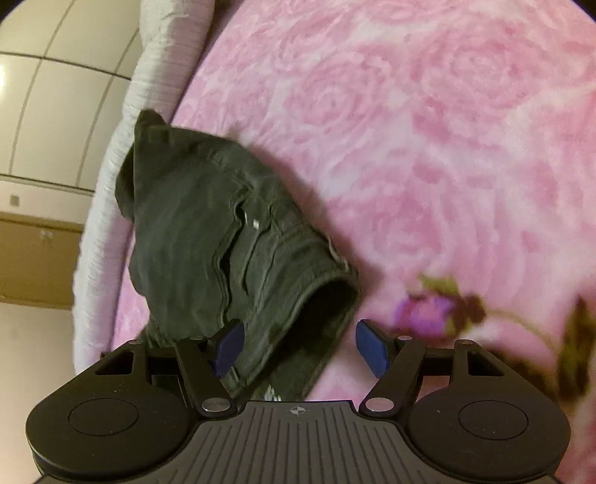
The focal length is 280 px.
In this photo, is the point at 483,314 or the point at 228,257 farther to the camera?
the point at 228,257

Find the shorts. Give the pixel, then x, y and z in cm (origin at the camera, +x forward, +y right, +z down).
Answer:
(209, 231), at (22.7, -7.7, -2.4)

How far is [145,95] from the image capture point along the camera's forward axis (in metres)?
0.478

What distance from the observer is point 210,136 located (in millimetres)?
232

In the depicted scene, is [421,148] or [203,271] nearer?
[421,148]

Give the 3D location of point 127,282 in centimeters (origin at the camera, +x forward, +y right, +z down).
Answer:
(53.6, -38.9, 5.2)

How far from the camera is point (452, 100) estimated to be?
0.393 feet

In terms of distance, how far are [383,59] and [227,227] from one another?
17.6 centimetres

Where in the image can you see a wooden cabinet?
(37,257)

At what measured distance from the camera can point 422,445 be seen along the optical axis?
0.042 m

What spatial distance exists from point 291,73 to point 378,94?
0.361 feet

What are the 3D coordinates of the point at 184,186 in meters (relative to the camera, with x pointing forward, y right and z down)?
(0.247, -0.112, -0.071)

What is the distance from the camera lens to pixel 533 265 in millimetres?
91

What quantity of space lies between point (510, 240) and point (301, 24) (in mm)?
288

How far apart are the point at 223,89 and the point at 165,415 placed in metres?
0.376

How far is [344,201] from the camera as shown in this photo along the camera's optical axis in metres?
0.167

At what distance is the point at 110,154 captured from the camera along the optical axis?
1.831ft

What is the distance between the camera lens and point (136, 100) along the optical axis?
0.480 meters

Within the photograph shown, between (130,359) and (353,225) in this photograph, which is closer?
(130,359)
